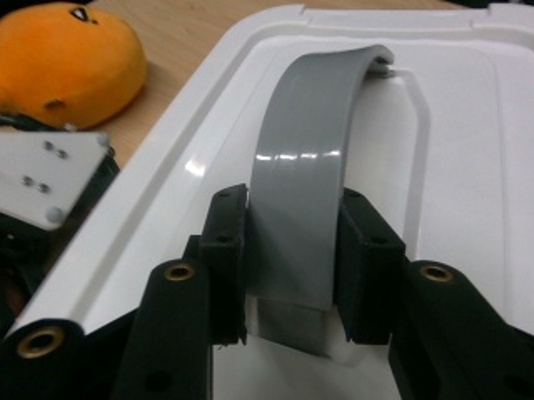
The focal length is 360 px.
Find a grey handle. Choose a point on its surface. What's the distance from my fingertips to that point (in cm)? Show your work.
Where the fingertips would meet: pixel (278, 220), depth: about 11.2 cm
Grey handle: pixel (306, 157), depth: about 9.5 cm
Forward = object depth - fingertip depth = 9.5 - 11.2 = -1.7 cm
Right of the fingertips: about 0.6 cm
Down from the fingertips: about -1.8 cm
Total distance = sqrt(forward^2 + right^2 + down^2) = sqrt((-1.7)^2 + 0.6^2 + (-1.8)^2) = 2.5 cm
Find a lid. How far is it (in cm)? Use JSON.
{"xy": [481, 167], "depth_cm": 16.0}
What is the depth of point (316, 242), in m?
0.091
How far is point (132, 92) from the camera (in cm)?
35.6
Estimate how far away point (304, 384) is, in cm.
10.3
